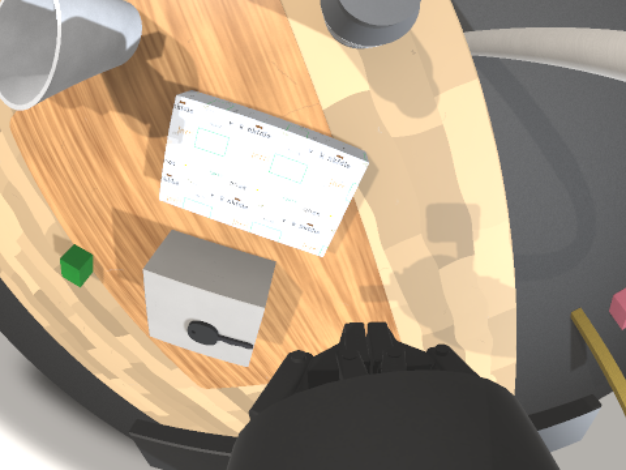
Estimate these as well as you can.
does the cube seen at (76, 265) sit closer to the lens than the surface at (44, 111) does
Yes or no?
No

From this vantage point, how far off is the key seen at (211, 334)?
23.0 cm

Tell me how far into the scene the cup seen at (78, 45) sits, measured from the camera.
10.6 cm

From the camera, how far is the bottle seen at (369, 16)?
8.7 cm

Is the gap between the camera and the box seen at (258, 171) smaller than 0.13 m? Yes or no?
No

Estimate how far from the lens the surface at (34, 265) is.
29.9 cm

